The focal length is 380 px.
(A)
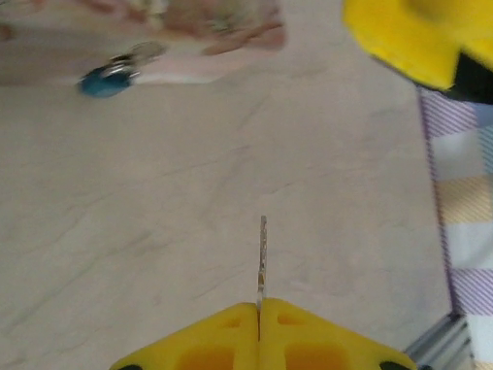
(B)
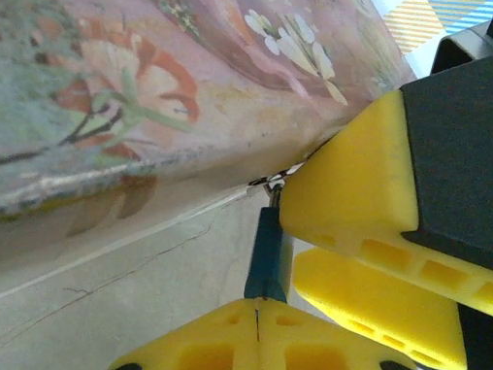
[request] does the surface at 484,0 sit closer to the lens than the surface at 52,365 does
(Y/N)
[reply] N
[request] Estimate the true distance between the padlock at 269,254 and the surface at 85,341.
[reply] Between the padlock at 269,254 and the surface at 85,341, the distance is 0.061 meters.
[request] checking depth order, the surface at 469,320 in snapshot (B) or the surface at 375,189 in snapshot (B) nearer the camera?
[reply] When the surface at 469,320 in snapshot (B) and the surface at 375,189 in snapshot (B) are compared by distance to the camera, the closer is the surface at 375,189 in snapshot (B).
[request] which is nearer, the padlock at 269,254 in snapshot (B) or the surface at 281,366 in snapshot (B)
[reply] Between the padlock at 269,254 in snapshot (B) and the surface at 281,366 in snapshot (B), the one that comes first in depth is the surface at 281,366 in snapshot (B).
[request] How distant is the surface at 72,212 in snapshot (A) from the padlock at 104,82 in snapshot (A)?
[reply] The padlock at 104,82 in snapshot (A) and the surface at 72,212 in snapshot (A) sit about 0.084 meters from each other.
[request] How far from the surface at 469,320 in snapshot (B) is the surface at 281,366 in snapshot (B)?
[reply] The surface at 469,320 in snapshot (B) lies at a distance from the surface at 281,366 in snapshot (B) of about 0.091 meters.
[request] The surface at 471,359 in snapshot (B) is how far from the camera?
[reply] From the lens, the surface at 471,359 in snapshot (B) is about 0.117 meters away.
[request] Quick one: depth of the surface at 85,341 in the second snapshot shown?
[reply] From the lens, the surface at 85,341 in the second snapshot shown is about 0.113 meters away.
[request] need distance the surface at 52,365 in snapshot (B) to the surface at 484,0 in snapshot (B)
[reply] Going straight from the surface at 52,365 in snapshot (B) to the surface at 484,0 in snapshot (B) covers 0.727 meters.
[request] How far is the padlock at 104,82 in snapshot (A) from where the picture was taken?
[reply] By my estimate, the padlock at 104,82 in snapshot (A) is 0.232 meters from the camera.
